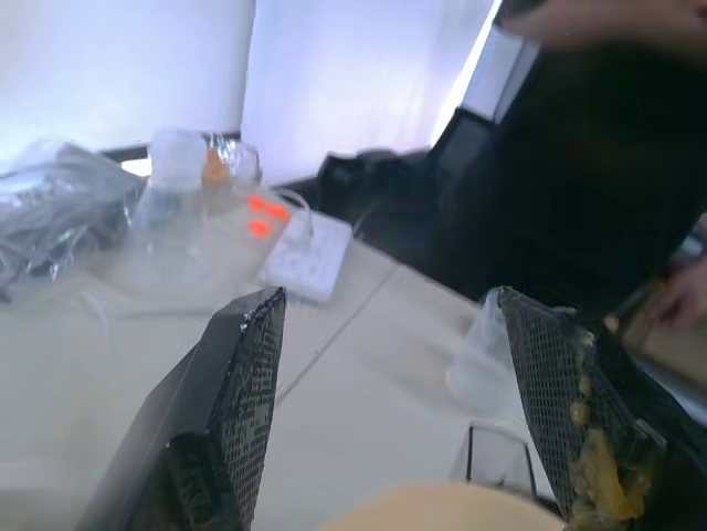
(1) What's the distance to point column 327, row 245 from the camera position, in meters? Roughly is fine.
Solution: 0.60 m
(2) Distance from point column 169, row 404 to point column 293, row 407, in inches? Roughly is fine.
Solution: 14 in
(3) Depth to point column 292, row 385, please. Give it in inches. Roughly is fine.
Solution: 16 in
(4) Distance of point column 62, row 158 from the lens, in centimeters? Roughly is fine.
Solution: 54 cm
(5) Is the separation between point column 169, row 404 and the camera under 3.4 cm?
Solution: no
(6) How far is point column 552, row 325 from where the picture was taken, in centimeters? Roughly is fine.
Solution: 8 cm
